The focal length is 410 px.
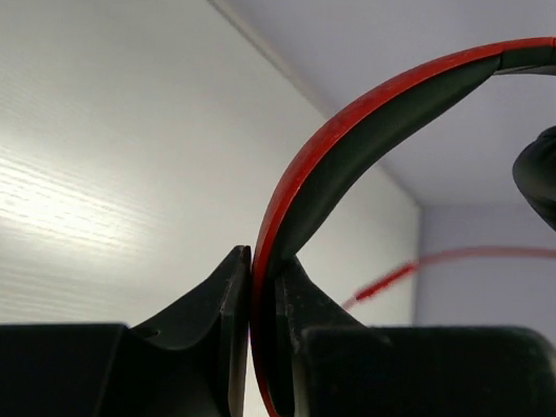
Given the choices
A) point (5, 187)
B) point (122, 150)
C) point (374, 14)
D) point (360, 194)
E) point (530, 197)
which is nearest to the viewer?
point (530, 197)

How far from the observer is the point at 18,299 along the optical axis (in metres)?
0.278

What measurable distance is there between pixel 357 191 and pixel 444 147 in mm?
167

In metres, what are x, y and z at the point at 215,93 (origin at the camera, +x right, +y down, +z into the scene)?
(-0.066, -0.122, 0.436)

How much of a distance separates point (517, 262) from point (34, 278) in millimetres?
848

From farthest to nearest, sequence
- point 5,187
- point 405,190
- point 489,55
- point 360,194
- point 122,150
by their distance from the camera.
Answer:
point 405,190 → point 360,194 → point 122,150 → point 5,187 → point 489,55

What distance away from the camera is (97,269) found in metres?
0.324

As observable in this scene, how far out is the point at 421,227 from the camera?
0.948 meters

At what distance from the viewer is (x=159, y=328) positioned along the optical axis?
7.8cm

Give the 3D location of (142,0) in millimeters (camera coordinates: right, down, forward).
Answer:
(-121, -186, 367)

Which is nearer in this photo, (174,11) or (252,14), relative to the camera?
(174,11)

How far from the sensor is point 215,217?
0.429m

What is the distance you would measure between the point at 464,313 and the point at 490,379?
919mm

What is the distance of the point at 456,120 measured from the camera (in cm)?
61.5

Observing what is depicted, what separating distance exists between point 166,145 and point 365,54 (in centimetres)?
27.9

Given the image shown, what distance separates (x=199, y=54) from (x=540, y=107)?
17.86 inches

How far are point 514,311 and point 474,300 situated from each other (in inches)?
2.94

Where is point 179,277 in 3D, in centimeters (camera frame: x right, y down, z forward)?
(-9.3, 6.5, 38.8)

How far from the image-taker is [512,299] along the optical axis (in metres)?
0.808

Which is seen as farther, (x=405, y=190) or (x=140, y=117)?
(x=405, y=190)

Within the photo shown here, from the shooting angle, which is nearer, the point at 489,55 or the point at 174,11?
the point at 489,55

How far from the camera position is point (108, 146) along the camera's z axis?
336mm

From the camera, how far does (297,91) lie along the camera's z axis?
56.1 centimetres
